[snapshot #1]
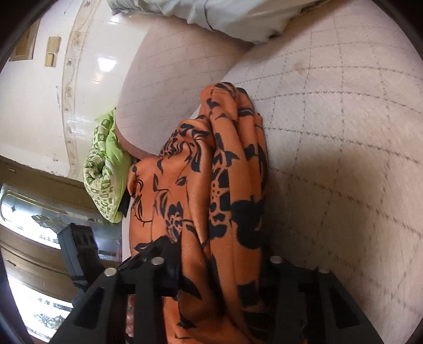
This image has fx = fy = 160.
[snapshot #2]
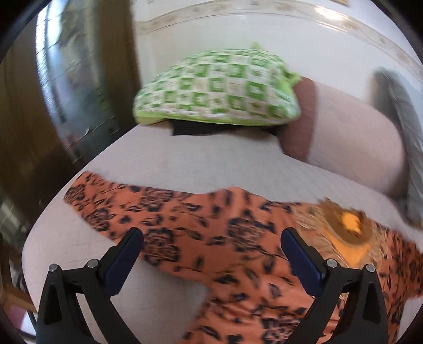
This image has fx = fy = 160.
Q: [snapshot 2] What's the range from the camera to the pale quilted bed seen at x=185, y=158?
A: Approximately 38.6 centimetres.
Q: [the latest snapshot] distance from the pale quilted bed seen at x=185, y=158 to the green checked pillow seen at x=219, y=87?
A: Approximately 19.4 centimetres.
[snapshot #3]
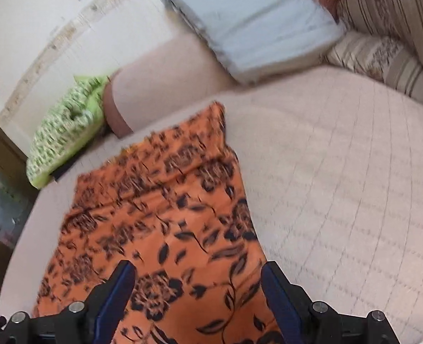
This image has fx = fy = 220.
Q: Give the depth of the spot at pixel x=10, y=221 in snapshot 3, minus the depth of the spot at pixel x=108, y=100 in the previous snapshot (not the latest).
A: 23.2 centimetres.
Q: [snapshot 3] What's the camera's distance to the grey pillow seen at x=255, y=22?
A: Approximately 49.4 centimetres.
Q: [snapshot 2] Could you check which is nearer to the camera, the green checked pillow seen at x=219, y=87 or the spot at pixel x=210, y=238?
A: The spot at pixel x=210, y=238.
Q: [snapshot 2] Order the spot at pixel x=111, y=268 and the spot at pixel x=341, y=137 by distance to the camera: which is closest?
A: The spot at pixel x=111, y=268.
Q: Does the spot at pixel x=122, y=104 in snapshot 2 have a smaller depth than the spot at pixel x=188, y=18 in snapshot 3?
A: No.
